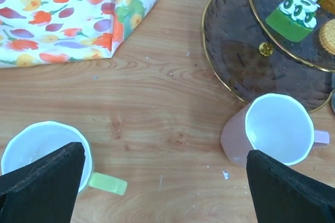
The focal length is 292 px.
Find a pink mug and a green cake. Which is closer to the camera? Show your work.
Pink mug: pixel (276, 127), depth: about 36.0 cm
Green cake: pixel (297, 10), depth: about 31.9 cm
Depths: 31.9 < 36.0
Answer: green cake
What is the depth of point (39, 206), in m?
0.099
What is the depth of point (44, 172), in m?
0.103
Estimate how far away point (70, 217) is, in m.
0.130
